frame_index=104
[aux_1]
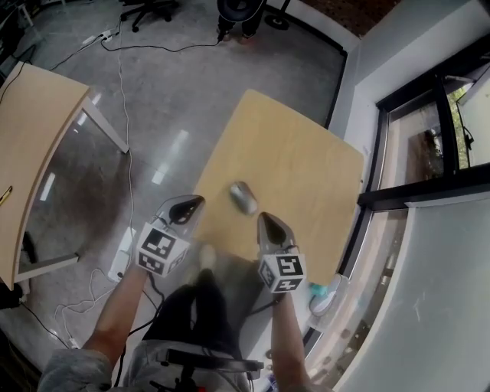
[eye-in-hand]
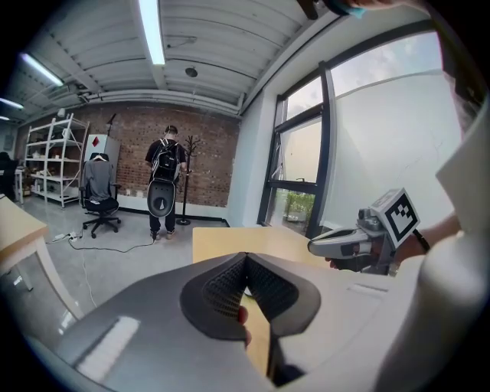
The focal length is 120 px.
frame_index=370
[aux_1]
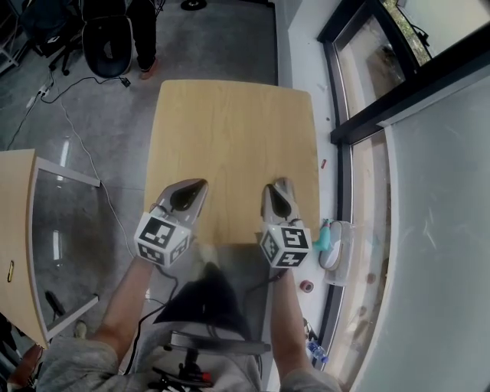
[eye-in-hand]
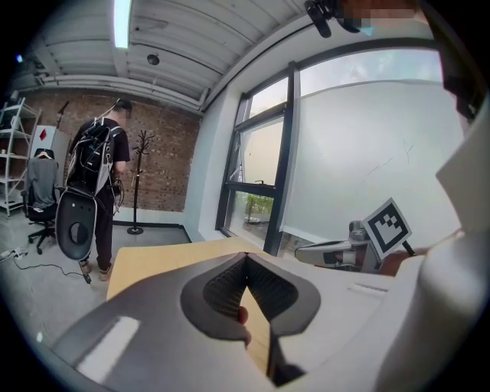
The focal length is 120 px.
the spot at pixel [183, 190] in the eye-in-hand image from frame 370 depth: 2.32 m
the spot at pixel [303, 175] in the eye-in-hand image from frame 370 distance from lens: 0.86 m
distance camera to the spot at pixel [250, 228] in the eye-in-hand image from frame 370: 1.39 m
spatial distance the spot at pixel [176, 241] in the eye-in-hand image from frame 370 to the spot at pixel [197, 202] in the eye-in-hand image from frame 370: 0.84 m
